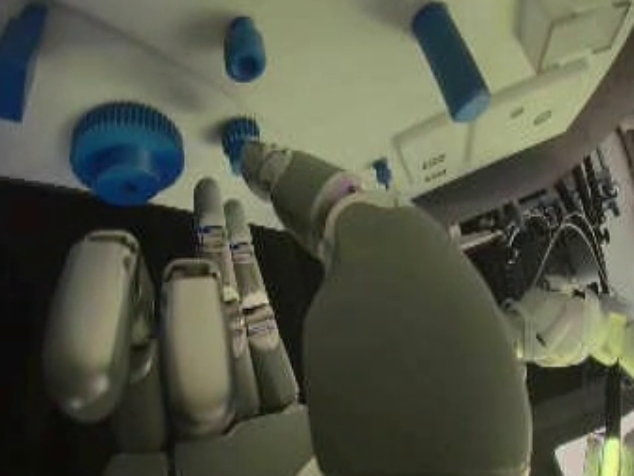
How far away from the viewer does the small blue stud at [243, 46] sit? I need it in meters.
0.064 meters.
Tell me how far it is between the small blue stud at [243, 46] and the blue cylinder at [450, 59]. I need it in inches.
2.9 inches.
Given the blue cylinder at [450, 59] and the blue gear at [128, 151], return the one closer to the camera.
The blue cylinder.
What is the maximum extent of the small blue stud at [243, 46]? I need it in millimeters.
18 millimeters.
